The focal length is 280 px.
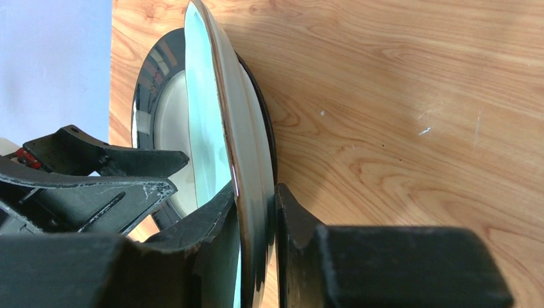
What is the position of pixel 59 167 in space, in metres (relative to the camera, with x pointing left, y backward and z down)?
(0.181, -0.235, 0.013)

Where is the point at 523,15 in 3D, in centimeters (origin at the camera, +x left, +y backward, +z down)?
(-11.0, -11.8, -5.9)

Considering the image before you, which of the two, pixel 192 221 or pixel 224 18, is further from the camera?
pixel 224 18

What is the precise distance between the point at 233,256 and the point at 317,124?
0.11 metres

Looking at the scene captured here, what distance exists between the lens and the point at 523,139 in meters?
0.12

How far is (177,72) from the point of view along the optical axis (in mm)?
268

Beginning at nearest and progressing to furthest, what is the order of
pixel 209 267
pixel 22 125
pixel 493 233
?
pixel 209 267
pixel 493 233
pixel 22 125

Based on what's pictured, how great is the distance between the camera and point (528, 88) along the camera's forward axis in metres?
0.12

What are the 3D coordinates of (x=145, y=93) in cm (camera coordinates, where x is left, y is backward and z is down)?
(13.6, -30.2, -6.5)

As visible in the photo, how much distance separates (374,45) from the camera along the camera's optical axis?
160mm

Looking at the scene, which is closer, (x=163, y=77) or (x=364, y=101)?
(x=364, y=101)

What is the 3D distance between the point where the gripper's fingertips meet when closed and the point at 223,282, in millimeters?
59

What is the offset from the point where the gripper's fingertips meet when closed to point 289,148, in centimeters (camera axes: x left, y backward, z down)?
(-2.1, -6.2, -2.1)

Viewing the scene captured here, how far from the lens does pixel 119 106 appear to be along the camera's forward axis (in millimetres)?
406

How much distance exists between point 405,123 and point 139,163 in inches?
9.31

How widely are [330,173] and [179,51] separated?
0.17 meters

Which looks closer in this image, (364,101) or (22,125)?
(364,101)

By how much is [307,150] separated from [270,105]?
4.7 cm

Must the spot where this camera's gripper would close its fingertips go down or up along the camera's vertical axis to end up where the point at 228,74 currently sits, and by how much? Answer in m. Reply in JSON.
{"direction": "up", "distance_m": 0.048}

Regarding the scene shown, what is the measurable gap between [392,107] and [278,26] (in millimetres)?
103

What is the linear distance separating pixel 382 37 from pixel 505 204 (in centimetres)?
10.6

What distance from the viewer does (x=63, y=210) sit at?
0.629 feet

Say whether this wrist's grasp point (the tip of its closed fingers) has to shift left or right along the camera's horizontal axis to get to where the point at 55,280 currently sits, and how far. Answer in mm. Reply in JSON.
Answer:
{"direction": "left", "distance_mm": 17}

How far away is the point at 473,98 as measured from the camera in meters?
0.13

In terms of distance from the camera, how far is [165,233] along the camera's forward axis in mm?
78

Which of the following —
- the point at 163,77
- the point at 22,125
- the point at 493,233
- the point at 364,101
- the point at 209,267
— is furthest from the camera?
the point at 22,125

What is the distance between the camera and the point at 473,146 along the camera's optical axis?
0.14 m
